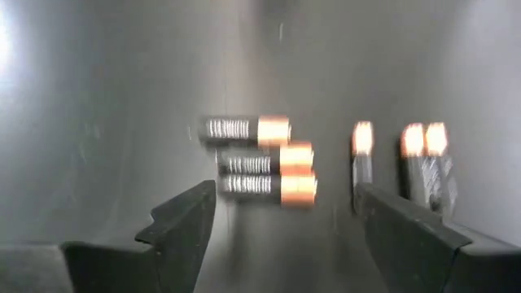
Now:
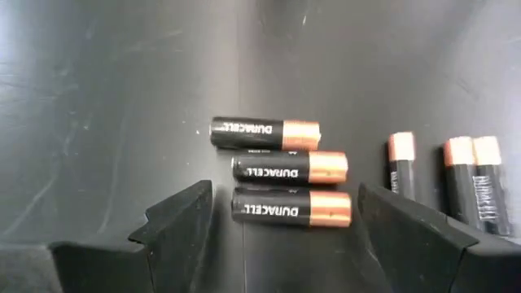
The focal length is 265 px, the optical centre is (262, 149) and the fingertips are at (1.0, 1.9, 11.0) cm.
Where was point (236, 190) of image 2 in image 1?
[221, 181]
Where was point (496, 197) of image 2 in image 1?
[441, 179]
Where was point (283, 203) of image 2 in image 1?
[259, 190]
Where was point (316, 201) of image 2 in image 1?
[286, 188]
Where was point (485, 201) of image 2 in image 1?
[432, 184]
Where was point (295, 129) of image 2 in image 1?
[267, 127]
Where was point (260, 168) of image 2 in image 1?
[239, 163]
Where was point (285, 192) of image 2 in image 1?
[260, 182]
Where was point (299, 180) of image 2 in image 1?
[272, 171]
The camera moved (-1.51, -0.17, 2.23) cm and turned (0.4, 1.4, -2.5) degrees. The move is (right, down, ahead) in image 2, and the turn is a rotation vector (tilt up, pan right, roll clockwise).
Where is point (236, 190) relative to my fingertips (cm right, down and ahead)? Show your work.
Match in image 1: (221, 181)
Lens distortion: small
Corrected for the turn = (221, 181) rotated by (-0.4, -1.4, 2.5) degrees = (213, 181)
Disparity in x = 213 − 236 = -23 px
Pixels from centre = 213 − 262 = -49 px
Depth = (focal length × move right − pixels from centre × move ahead) / disparity = (265 × (-1.51) − (-49) × 2.23) / (-23) = (-400.15 − (-109.27)) / (-23) = -290.88 / (-23) = 12.6 cm
Right of the camera = (x − centre x) × depth / focal length = (236 − 262) × 12.6 / 265 = -1.2 cm
Down from the camera = (y − centre y) × depth / focal length = (190 − 149) × 12.6 / 265 = 1.9 cm
Offset = (right, down, depth) − fingertips = (-1.2, 1.9, 12.6) − (1.0, 1.9, 11.0) = (-2.2, 0.0, 1.6) cm
Between the fingers? no
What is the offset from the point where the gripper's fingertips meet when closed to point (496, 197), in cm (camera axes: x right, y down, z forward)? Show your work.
Match in image 1: (441, 179)
Lens distortion: small
Corrected for the turn = (441, 179) rotated by (-0.4, -1.4, 2.5) degrees = (430, 188)
Disparity in x = 430 − 496 = -66 px
Pixels from centre = 430 − 262 = 168 px
Depth = (focal length × move right − pixels from centre × move ahead) / disparity = (265 × (-1.51) − 168 × 2.23) / (-66) = (-400.15 − 374.64) / (-66) = -774.79 / (-66) = 11.7 cm
Right of the camera ≈ 10.5 cm
Down from the camera ≈ 2.1 cm
Offset = (right, down, depth) − fingertips = (10.5, 2.1, 11.7) − (1.0, 1.9, 11.0) = (9.5, 0.2, 0.7) cm
Between the fingers? no
